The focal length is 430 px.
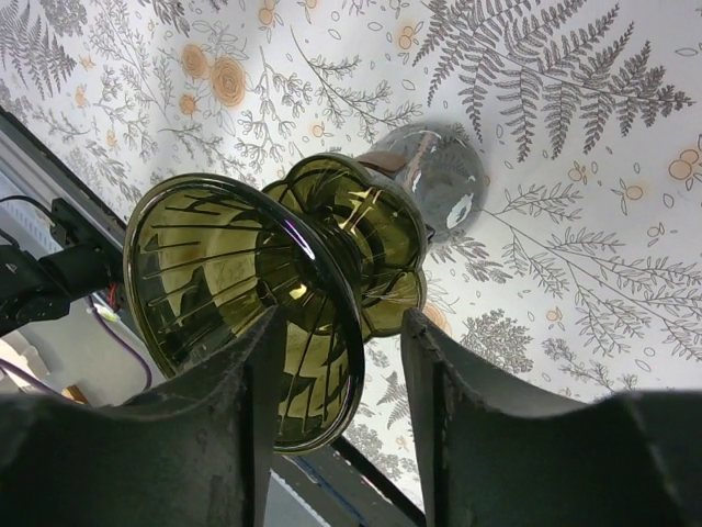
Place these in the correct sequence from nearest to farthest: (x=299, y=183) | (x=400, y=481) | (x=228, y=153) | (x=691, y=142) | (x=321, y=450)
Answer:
(x=299, y=183) → (x=691, y=142) → (x=228, y=153) → (x=400, y=481) → (x=321, y=450)

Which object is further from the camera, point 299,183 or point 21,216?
point 21,216

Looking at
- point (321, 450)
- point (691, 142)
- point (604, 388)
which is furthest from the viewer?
point (321, 450)

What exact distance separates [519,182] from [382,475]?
334 mm

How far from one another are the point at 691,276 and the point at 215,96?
0.377m

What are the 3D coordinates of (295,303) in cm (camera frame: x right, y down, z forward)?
(-2.6, 1.8, 20.7)

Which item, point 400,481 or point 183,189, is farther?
point 400,481

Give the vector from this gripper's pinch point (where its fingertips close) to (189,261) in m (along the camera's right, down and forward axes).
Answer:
(-0.065, -0.019, 0.030)

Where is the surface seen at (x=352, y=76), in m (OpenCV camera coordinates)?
(0.002, -0.136, 0.310)

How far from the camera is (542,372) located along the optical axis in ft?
1.056

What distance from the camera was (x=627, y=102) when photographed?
23.8cm

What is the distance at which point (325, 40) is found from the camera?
1.015 ft

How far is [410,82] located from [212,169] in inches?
8.32

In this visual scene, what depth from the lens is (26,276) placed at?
1.466 feet

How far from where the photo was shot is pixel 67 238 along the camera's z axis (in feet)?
1.842

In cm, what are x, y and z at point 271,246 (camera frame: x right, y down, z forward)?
(-3.5, -0.8, 19.5)

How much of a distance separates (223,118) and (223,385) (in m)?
0.348

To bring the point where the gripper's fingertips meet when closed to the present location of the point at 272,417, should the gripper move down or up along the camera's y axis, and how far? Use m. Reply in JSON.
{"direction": "down", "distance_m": 0.025}

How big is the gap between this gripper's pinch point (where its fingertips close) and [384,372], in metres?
0.263

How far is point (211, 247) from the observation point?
181mm

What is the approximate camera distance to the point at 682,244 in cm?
25.0

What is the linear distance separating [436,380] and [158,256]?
124 mm

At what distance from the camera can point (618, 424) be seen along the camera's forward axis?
3.7 centimetres

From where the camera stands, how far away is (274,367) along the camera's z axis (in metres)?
0.124

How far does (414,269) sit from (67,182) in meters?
0.537

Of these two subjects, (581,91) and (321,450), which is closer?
(581,91)

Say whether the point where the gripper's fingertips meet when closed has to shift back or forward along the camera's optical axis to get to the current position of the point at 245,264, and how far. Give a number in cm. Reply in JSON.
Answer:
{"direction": "forward", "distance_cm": 4.7}
